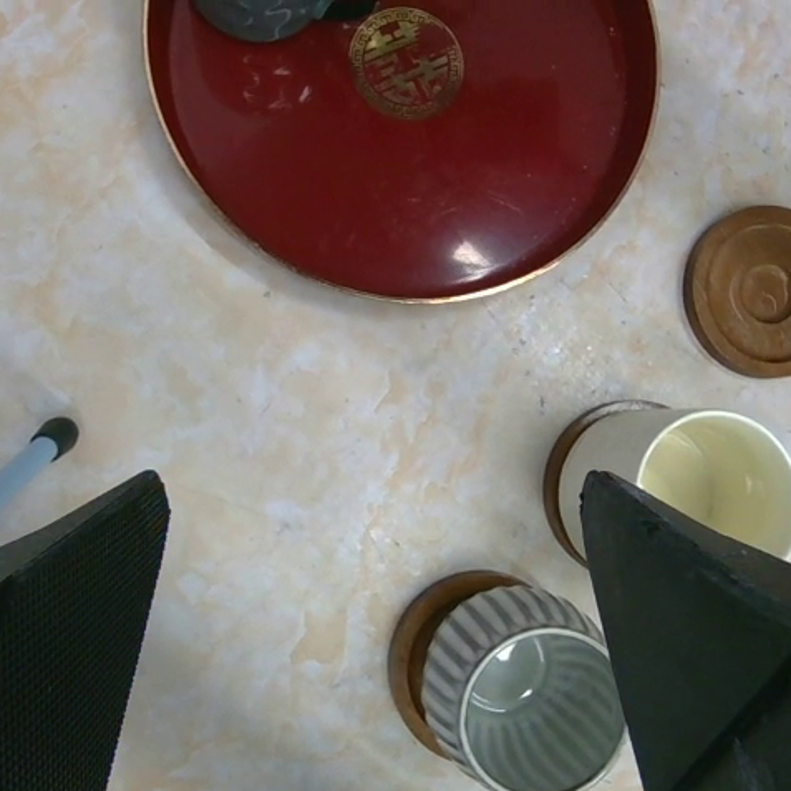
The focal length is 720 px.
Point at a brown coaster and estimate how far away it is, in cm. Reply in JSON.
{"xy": [763, 274], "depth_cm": 45.4}
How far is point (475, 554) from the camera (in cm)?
42.6
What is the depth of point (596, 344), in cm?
44.3
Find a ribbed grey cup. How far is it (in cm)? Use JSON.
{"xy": [529, 742], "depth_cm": 38.7}
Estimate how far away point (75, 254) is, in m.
0.405
